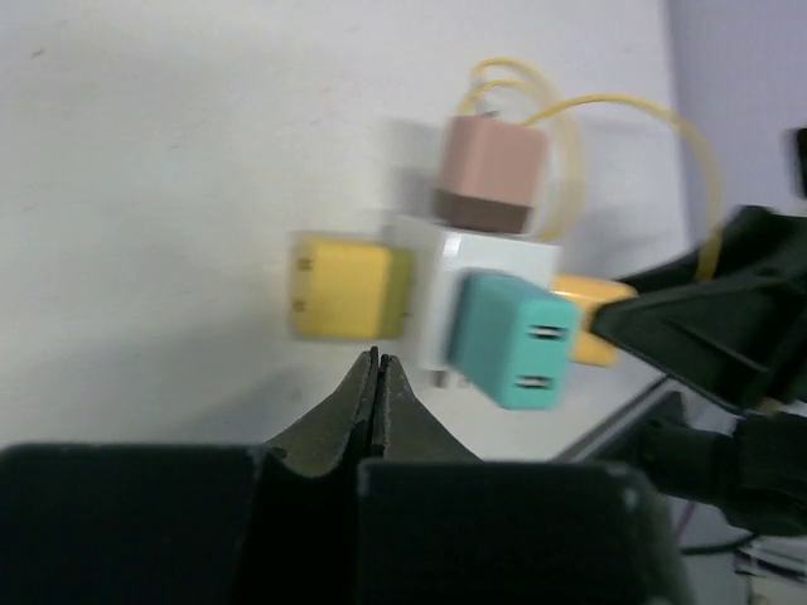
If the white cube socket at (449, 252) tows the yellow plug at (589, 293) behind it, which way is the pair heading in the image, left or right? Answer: left
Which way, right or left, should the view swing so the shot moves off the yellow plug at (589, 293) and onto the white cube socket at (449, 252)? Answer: left
